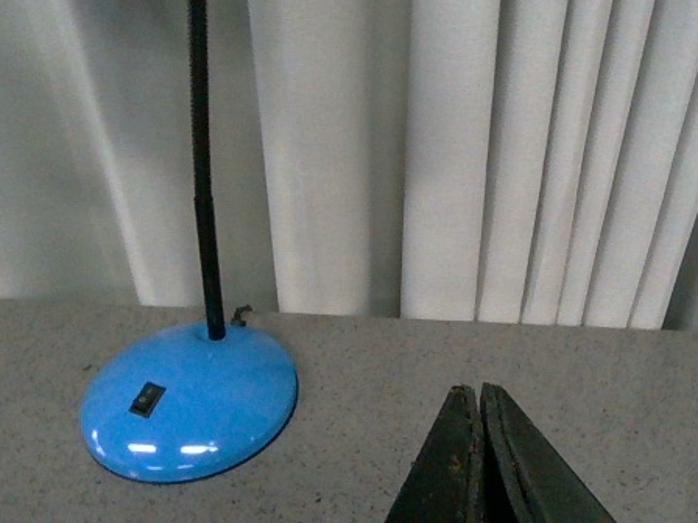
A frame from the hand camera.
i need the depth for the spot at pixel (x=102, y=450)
15.3 in.
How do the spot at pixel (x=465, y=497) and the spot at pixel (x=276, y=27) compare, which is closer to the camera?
The spot at pixel (x=465, y=497).
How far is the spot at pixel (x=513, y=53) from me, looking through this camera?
14.4 in.
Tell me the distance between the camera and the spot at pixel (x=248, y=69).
16.9 in.
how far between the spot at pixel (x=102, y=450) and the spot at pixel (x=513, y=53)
13.6 in.
